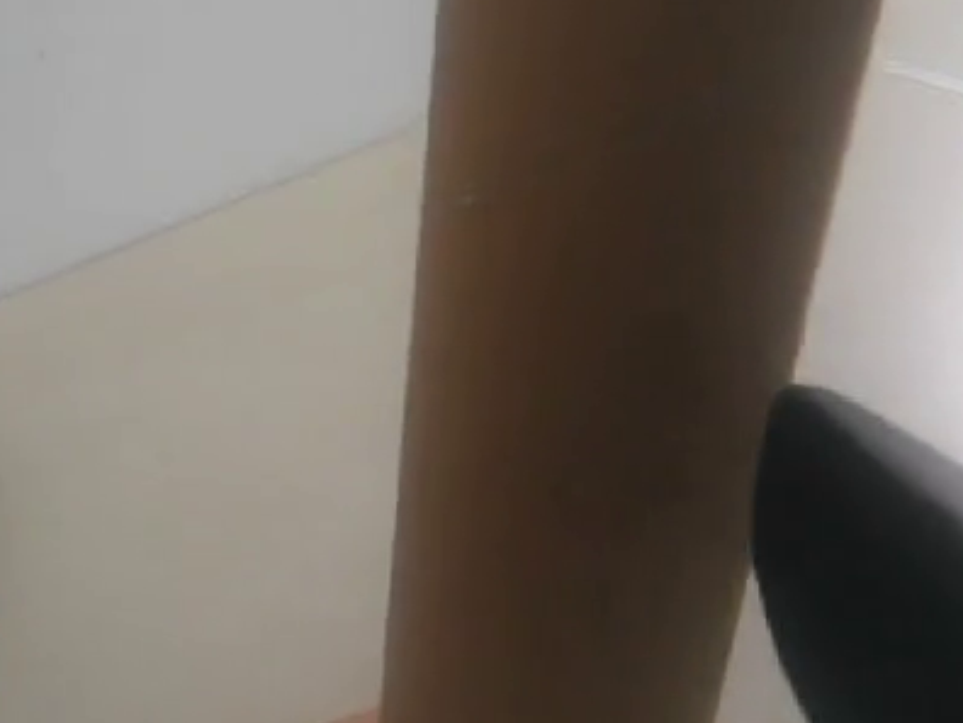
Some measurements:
How far does the tube at x=657, y=268 lie from the point of view of this shot? -> 12.7 centimetres
Relative to the gripper, how far over to the left or right is the tube at x=657, y=268? -> right: 2.9 centimetres
Up or down, and how much, to bring the fingers in line with the tube at x=657, y=268 in the wrist camera picture? -> up: 2.2 centimetres
